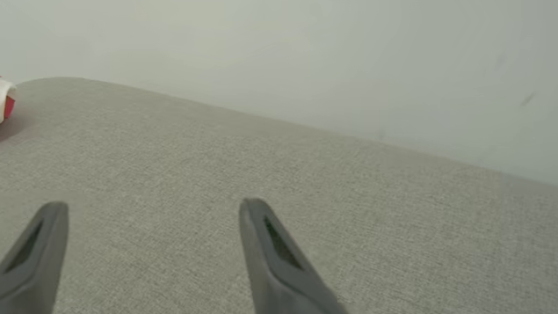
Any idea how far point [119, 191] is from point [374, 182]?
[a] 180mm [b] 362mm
[a] 180mm
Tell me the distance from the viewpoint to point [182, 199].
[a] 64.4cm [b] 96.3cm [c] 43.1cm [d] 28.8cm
[d] 28.8cm
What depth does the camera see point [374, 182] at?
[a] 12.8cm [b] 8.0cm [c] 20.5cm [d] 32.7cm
[d] 32.7cm
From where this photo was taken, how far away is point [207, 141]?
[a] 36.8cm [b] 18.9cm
[a] 36.8cm
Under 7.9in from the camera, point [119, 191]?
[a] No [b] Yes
[a] No
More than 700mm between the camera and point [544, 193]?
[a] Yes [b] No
[b] No
